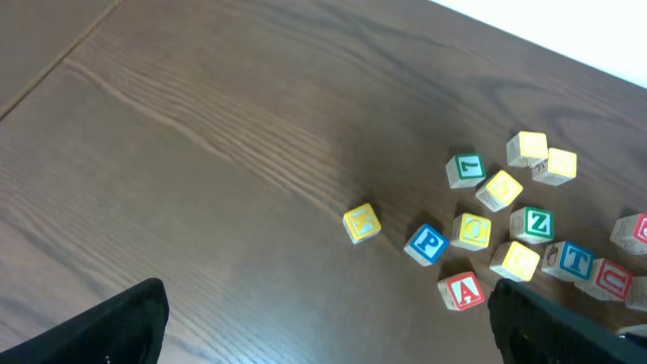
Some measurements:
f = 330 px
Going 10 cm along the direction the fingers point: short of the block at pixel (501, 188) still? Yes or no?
Yes.
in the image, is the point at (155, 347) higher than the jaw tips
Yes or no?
No.
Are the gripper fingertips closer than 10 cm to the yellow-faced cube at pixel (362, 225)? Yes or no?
No.
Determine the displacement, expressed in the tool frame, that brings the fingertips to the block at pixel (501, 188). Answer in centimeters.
In the gripper frame, the offset from the fingertips to the block at pixel (501, 188) is 18.9 cm right, 8.8 cm down and 24.1 cm forward.
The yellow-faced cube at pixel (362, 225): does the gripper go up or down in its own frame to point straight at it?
For pointing at the yellow-faced cube at pixel (362, 225), the required vertical shift in the tool frame is down.
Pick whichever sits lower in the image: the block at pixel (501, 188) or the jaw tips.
The jaw tips are lower in the image.
